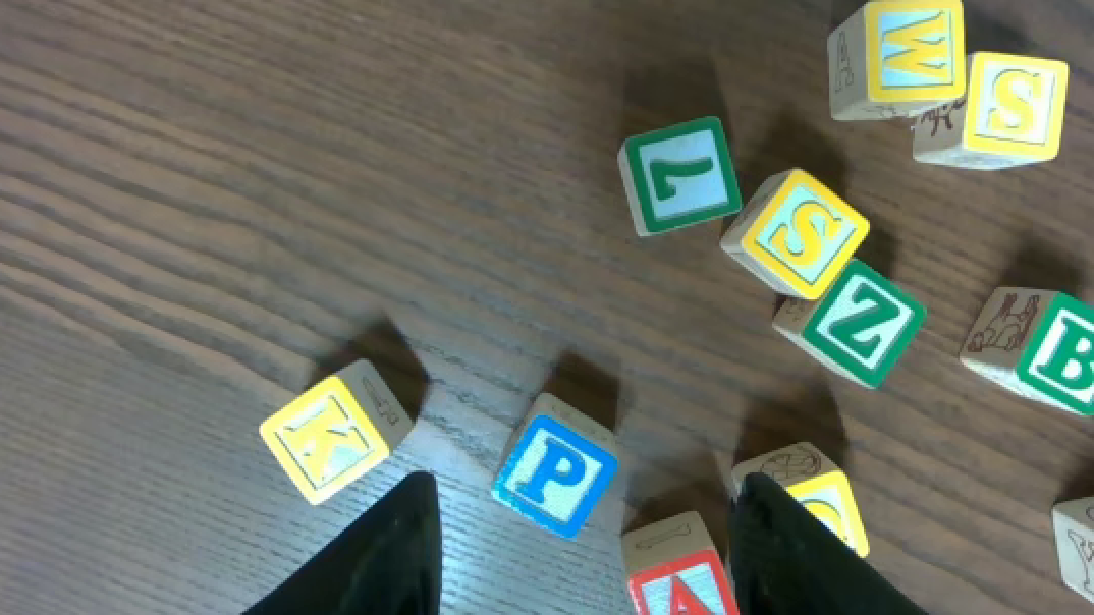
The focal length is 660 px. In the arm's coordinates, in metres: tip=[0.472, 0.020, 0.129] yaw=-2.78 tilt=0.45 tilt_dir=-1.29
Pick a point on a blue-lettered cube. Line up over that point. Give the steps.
Blue-lettered cube: at (561, 453)
Where the gripper would land: (563, 370)
Gap right in the image ≈ 0.000 m
Gap up in the image ≈ -0.020 m
Image right, in the arm's axes = (cos(yaw), sin(yaw)) = (cos(-2.78), sin(-2.78)) = (-0.935, -0.354)
Image up, in the arm's axes = (-sin(yaw), cos(yaw)) = (0.354, -0.935)
Move = gap right × image right + gap up × image up = 0.000 × (-0.935, -0.354) + (-0.020) × (0.354, -0.935) = (-0.007, 0.019) m
Target = tip + move = (0.472, 0.020) + (-0.007, 0.019) = (0.465, 0.039) m
Length of the move = √((-0.007)² + 0.019²) = 0.02025 m
Already lined up (within 0.02 m)? 0.02025 ≥ 0.02, so no
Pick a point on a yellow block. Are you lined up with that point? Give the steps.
Yellow block: at (320, 436)
Where the gripper would land: (563, 370)
Gap right in the image ≈ -0.073 m
Gap up in the image ≈ -0.016 m
Image right, in the arm's axes = (cos(yaw), sin(yaw)) = (cos(-2.78), sin(-2.78)) = (-0.935, -0.354)
Image up, in the arm's axes = (-sin(yaw), cos(yaw)) = (0.354, -0.935)
Move = gap right × image right + gap up × image up = -0.073 × (-0.935, -0.354) + (-0.016) × (0.354, -0.935) = (0.063, 0.041) m
Target = tip + move = (0.472, 0.020) + (0.063, 0.041) = (0.535, 0.061) m
Length of the move = √(0.063² + 0.041²) = 0.075 m
Lined up (within 0.02 m)? 0.075 ≥ 0.02, so no
